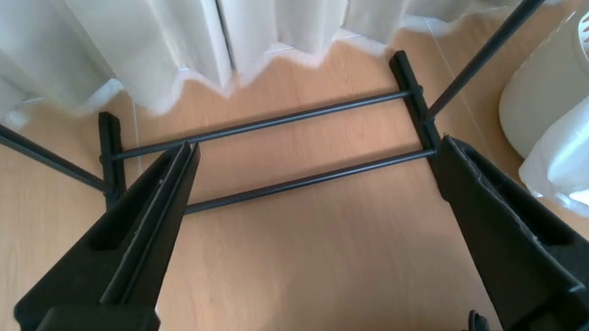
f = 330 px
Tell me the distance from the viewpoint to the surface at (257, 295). 68.9cm
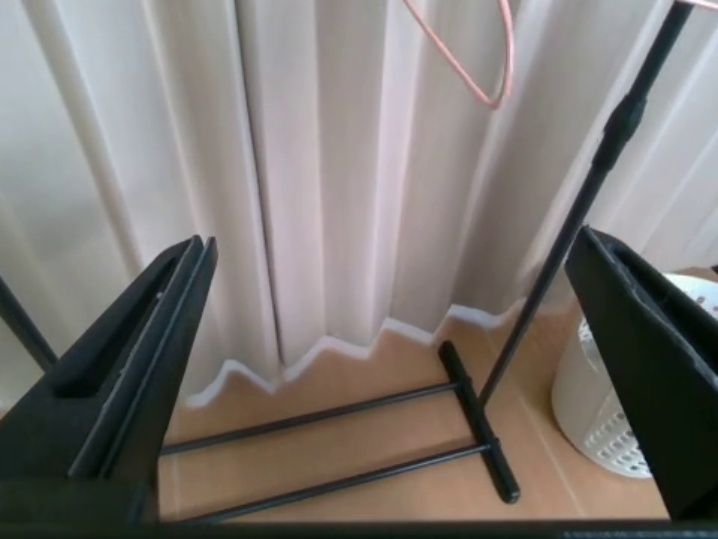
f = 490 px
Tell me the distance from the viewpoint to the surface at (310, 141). 81.6cm
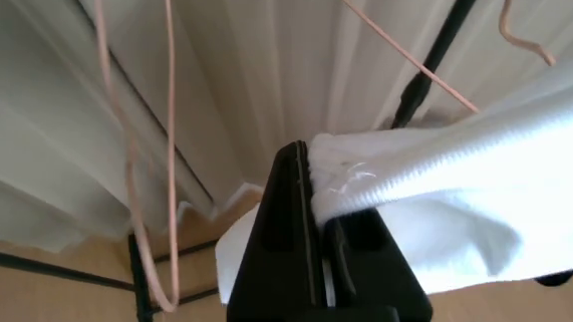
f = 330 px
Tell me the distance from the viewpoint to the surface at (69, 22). 48.3cm
